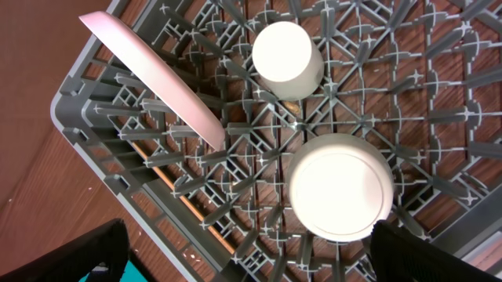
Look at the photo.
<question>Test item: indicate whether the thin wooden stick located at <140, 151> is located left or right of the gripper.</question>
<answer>Left.</answer>
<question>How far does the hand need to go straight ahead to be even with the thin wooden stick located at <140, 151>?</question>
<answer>29.1 cm.</answer>
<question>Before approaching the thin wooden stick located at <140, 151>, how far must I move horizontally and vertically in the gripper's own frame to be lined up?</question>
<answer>17.7 cm left / 11.5 cm down.</answer>
